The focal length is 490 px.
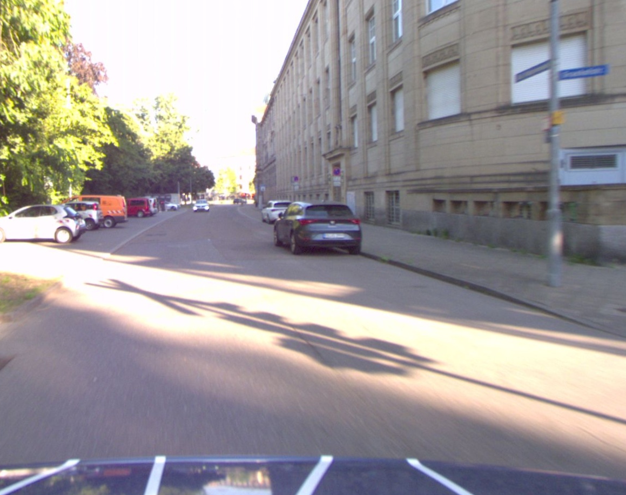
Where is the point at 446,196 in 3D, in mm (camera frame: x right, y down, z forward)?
(3697, -1592, 16814)

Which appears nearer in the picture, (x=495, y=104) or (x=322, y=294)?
(x=322, y=294)

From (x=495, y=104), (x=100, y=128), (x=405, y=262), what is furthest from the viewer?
(x=100, y=128)

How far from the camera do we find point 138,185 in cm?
6327

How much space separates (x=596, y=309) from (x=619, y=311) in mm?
260

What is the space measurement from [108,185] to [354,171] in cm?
2531

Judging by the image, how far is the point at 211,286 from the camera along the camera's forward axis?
32.0 ft

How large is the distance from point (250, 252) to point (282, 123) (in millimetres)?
47554

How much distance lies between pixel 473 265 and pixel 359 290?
3.77 meters

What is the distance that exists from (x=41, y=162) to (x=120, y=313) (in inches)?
597

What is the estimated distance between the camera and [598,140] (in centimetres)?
1587

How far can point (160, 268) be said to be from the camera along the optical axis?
11.7 m

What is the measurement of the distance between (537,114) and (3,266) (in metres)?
15.4

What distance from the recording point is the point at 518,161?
16.6m

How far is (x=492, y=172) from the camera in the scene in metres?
17.0

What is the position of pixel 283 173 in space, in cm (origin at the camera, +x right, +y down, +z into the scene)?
(-409, -900, 6133)

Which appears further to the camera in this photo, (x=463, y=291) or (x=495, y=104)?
(x=495, y=104)

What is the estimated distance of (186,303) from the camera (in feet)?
26.5

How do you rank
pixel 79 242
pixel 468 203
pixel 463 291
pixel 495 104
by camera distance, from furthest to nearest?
pixel 79 242 > pixel 495 104 > pixel 468 203 > pixel 463 291

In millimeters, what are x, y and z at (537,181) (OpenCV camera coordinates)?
(5897, -1949, 16420)

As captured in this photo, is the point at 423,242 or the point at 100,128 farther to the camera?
the point at 100,128

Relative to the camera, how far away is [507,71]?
16.6 m

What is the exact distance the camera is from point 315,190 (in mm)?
39876
